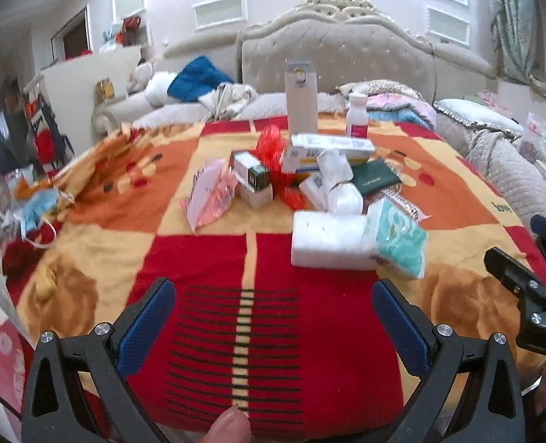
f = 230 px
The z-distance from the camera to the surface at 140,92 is 1.490 meters.
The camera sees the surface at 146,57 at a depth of 1.515 meters.
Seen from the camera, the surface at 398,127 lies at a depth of 0.542 meters.
